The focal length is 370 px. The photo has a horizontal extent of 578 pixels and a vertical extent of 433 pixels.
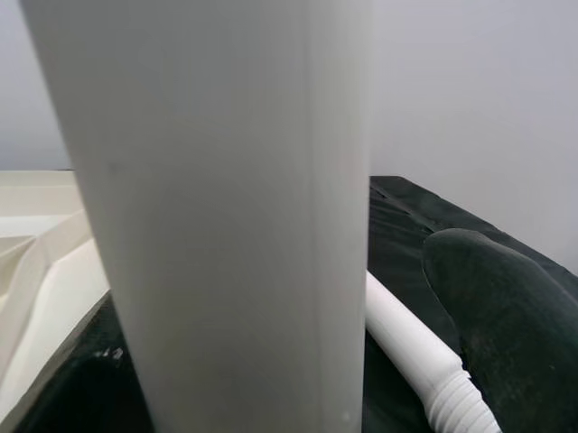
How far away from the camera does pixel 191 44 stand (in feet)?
0.209

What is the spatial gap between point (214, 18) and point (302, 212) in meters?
0.037

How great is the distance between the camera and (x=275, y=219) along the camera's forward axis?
0.071m

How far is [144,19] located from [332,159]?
0.043 metres

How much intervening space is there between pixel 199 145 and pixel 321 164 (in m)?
0.023

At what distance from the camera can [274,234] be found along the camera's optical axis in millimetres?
72

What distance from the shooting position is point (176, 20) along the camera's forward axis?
0.208 ft

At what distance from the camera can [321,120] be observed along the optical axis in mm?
68

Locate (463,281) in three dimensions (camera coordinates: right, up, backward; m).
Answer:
(0.037, -0.015, -0.077)

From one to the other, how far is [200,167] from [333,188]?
26 millimetres

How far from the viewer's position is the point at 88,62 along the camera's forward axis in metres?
0.069

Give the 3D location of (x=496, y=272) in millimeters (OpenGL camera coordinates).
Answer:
(41, -12, -72)

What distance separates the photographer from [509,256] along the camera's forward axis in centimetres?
7.4

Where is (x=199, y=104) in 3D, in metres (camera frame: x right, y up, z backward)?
(-0.016, 0.019, -0.066)

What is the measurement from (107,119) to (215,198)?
2.7cm

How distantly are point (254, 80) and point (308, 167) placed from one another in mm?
18

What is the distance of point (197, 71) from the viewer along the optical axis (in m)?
0.065

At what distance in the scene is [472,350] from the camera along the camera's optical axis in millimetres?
72
